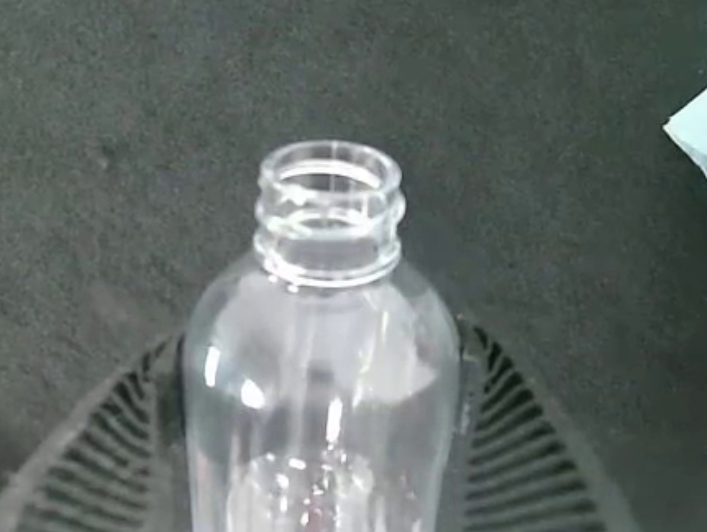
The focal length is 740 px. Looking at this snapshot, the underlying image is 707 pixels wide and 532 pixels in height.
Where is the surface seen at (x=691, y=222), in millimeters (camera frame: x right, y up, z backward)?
(108, 14, -242)

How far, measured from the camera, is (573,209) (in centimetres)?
24.9

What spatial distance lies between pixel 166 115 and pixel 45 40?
2.32 inches

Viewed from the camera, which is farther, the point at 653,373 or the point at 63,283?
the point at 63,283

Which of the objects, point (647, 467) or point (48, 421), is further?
point (48, 421)

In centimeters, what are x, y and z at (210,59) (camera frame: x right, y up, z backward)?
(-5.2, 7.6, -27.1)

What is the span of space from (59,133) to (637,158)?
0.211 metres

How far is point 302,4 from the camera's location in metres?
0.263

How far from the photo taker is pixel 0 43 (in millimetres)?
290

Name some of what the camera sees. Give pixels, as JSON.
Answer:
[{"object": "uncapped clear bottle", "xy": [322, 408]}]

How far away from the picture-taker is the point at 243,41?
0.268 meters

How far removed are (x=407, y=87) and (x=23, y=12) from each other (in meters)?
0.154

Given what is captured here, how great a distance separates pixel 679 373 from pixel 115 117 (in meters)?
0.220

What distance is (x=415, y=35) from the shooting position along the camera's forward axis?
255 millimetres

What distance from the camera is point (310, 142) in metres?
0.266

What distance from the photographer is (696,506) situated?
0.816 ft

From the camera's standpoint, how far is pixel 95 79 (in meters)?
0.282

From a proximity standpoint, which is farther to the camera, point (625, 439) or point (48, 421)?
point (48, 421)
